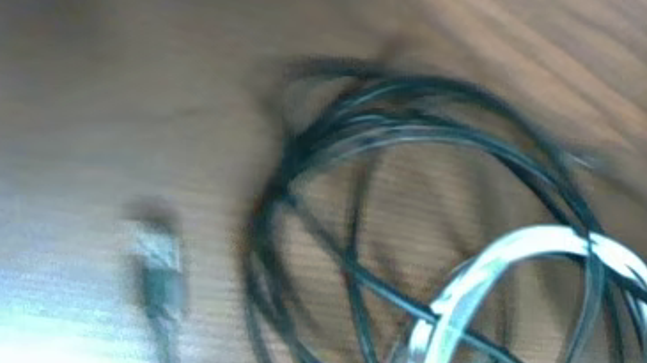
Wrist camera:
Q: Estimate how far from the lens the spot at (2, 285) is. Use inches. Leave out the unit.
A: 7.5
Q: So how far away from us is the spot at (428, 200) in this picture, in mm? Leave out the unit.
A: 258
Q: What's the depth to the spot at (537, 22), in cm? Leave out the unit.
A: 27.9
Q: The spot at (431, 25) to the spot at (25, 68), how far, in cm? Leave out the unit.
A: 15.4
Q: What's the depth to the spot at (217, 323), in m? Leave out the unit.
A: 0.220
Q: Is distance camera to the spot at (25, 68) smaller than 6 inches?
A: no
